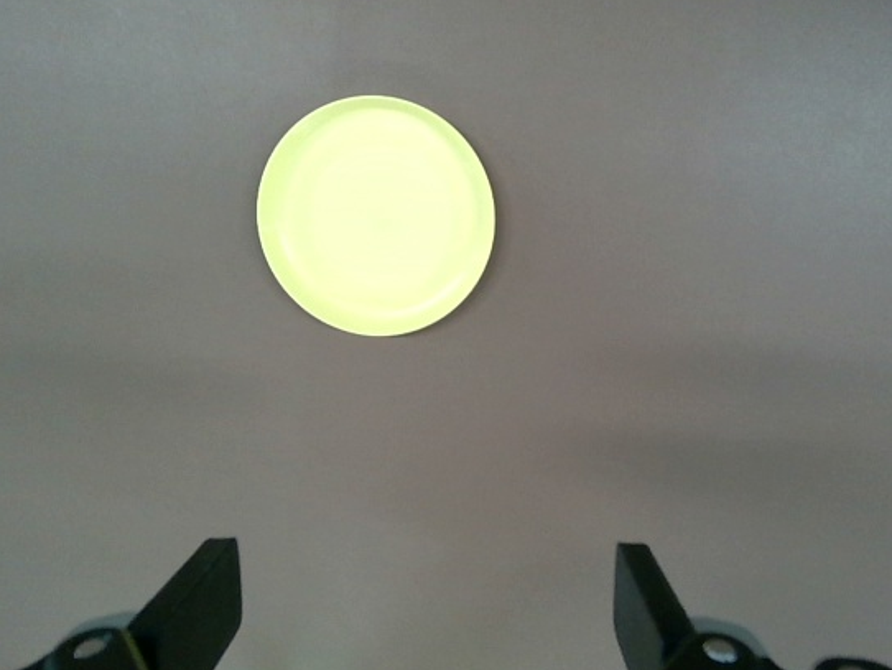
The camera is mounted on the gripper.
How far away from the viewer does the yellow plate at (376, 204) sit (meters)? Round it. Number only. 0.51
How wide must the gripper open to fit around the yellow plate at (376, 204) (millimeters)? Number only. 187
